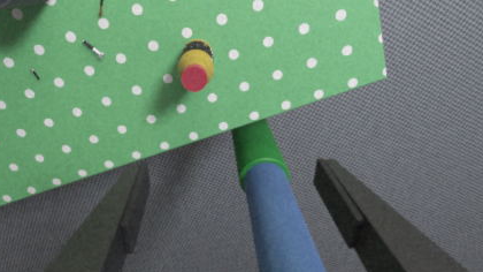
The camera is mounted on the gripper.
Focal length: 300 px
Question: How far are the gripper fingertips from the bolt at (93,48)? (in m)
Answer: 0.393 m.

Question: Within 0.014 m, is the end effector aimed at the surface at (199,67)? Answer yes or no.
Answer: No.

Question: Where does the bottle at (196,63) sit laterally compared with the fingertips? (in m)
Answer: 0.020 m to the left.

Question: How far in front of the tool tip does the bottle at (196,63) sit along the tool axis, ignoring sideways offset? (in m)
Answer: 0.241 m.

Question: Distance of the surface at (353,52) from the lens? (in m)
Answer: 0.454 m.

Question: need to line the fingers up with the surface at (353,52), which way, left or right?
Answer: Right.

